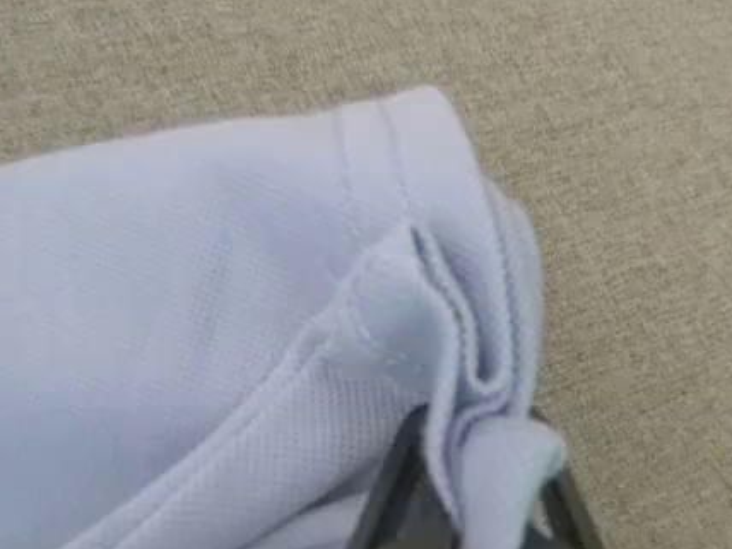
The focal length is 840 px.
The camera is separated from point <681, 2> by 227 mm.
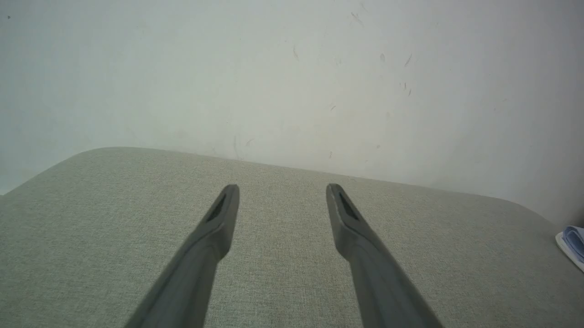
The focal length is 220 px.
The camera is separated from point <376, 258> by 64 mm.
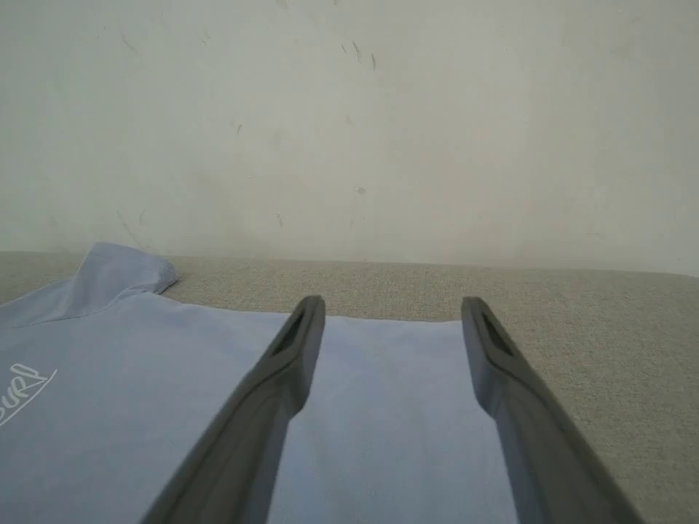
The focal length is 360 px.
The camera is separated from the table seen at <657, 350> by 241 mm.
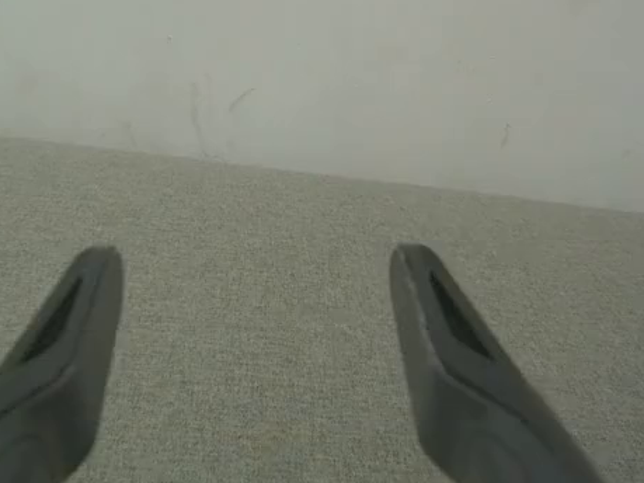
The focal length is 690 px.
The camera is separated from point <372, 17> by 539 mm.
